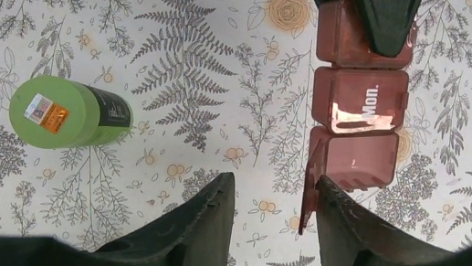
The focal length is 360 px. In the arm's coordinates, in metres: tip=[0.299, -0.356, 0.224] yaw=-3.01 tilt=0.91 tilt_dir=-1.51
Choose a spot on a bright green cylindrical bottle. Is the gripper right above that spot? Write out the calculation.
Bright green cylindrical bottle: pixel (67, 111)
Going straight down, the gripper lands at: (257, 164)
Offset right in the image ≈ -0.132 m
Offset up in the image ≈ 0.039 m
Image right, in the arm's axes = (cos(yaw), sin(yaw)) = (cos(-3.01), sin(-3.01)) = (-0.991, -0.131)
Image up, in the arm's axes = (-sin(yaw), cos(yaw)) = (0.131, -0.991)
Move = offset right * image right + offset up * image up = -0.132 * (-0.991, -0.131) + 0.039 * (0.131, -0.991) = (0.136, -0.021) m
Goal = tip + move = (0.299, -0.356) + (0.136, -0.021) = (0.435, -0.377) m
Distance to move = sqrt(0.136^2 + (-0.021)^2) = 0.138 m
Lined up (within 0.02 m)? 0.138 >= 0.02, so no
